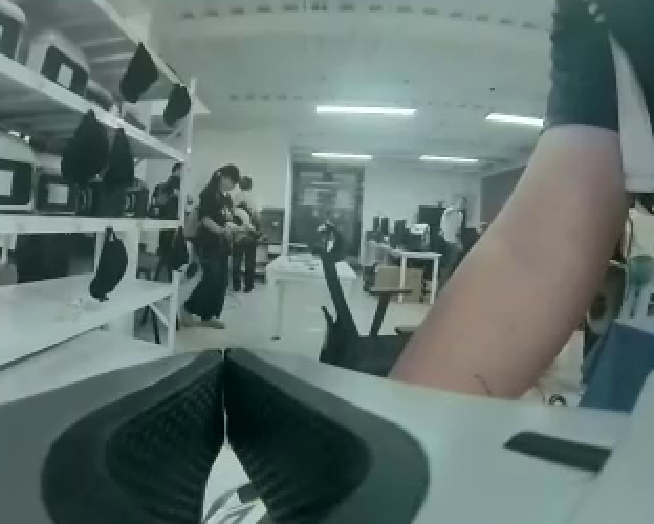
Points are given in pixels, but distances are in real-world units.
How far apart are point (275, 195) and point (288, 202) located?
23.1 cm

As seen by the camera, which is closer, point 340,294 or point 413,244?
point 340,294

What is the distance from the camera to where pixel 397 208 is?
5.634 metres

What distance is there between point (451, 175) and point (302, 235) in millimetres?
2863

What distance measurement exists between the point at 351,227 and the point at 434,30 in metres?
3.410

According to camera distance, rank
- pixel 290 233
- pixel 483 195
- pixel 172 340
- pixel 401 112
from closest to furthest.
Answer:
pixel 172 340 < pixel 401 112 < pixel 290 233 < pixel 483 195

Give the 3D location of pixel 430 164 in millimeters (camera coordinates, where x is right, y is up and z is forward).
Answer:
(1870, 1633, 5573)

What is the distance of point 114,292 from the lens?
57.35 inches

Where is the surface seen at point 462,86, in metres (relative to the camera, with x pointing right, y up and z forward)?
(1.827, 2.083, 3.722)

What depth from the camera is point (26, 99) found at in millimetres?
605

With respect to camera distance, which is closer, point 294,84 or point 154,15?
point 154,15

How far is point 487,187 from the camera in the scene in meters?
5.980

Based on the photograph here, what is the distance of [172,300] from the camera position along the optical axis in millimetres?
1983

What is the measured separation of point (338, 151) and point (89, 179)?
15.203 feet

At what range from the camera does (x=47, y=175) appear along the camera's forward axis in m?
0.805

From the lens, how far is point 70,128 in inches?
38.80

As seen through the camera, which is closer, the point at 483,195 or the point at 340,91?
the point at 340,91

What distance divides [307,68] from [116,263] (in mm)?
3217

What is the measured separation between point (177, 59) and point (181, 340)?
9.941 feet

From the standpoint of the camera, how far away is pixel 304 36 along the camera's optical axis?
2.433m

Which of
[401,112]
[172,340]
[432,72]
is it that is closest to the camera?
[172,340]

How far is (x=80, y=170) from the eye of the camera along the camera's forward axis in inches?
31.14

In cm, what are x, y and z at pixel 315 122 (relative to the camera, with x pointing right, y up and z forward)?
(-10.0, 223.6, 488.5)
